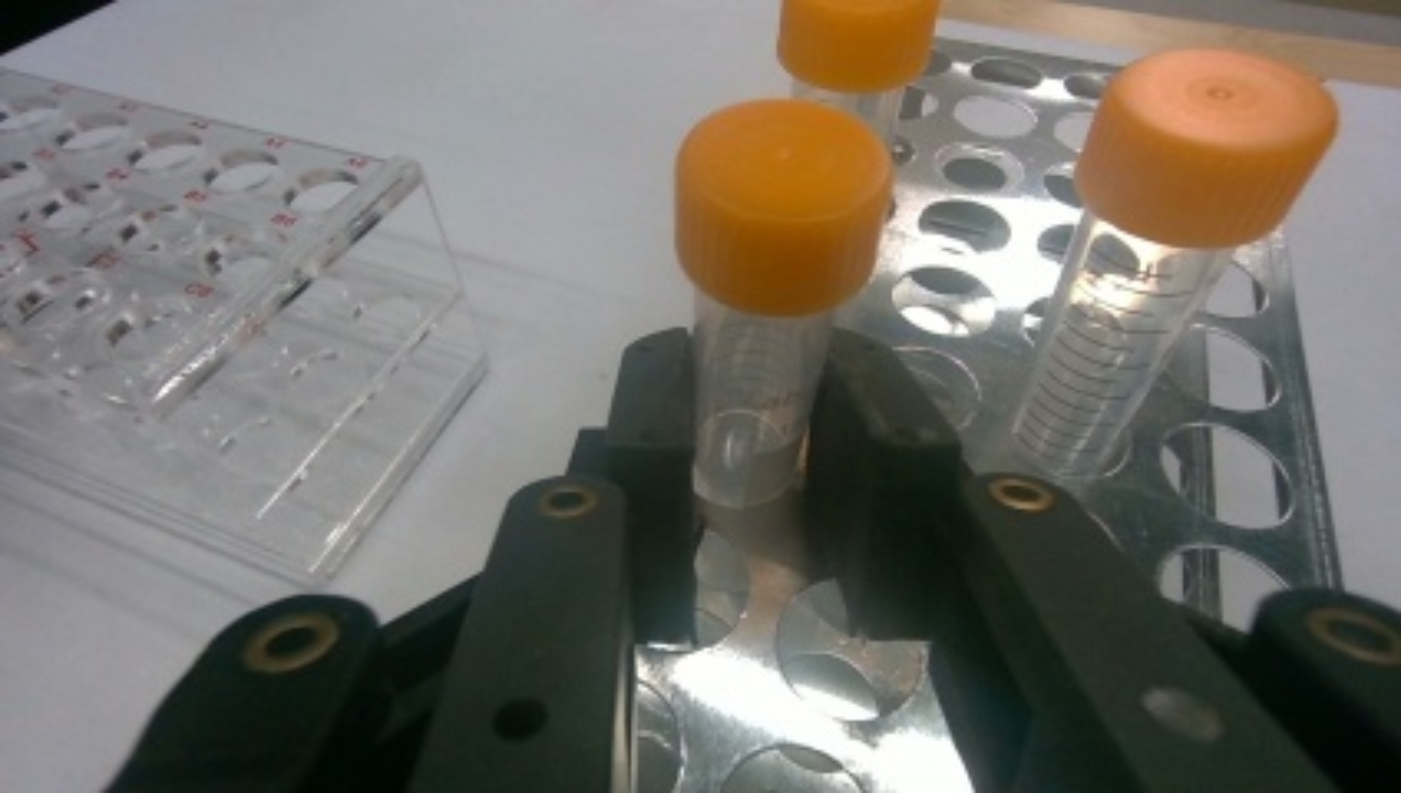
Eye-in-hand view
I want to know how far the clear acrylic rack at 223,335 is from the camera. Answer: Roughly 132mm
